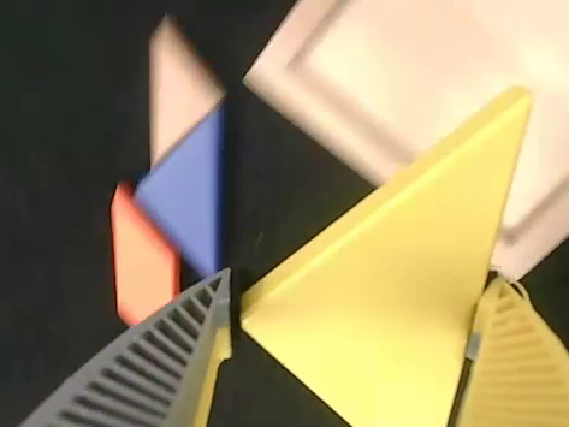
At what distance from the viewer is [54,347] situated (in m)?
0.254

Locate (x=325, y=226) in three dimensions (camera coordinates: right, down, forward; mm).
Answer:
(16, 5, 210)

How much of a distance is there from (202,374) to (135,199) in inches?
5.00

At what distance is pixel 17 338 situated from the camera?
25.6 centimetres

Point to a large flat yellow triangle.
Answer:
(401, 220)

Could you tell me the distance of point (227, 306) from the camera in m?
0.117

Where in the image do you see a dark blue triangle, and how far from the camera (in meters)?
[190, 196], 0.208 meters

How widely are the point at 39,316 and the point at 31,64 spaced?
11.3cm

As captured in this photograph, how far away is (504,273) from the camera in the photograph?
0.659 ft

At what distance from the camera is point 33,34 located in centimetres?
20.9

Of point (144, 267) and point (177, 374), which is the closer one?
point (177, 374)

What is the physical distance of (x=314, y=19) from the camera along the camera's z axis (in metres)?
0.185

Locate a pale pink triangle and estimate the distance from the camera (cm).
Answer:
[179,76], 19.9 cm

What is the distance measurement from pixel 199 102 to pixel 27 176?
87mm

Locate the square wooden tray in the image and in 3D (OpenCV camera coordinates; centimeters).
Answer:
(310, 89), at (0.9, -4.4, 19.3)

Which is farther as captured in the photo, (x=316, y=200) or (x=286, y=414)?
(x=286, y=414)

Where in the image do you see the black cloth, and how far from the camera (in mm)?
(4, 64), 215 mm

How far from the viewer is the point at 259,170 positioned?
0.208 meters

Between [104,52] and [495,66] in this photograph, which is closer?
[495,66]

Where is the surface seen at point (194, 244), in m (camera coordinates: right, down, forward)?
(-0.036, 0.012, 0.215)

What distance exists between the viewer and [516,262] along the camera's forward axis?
19.9cm
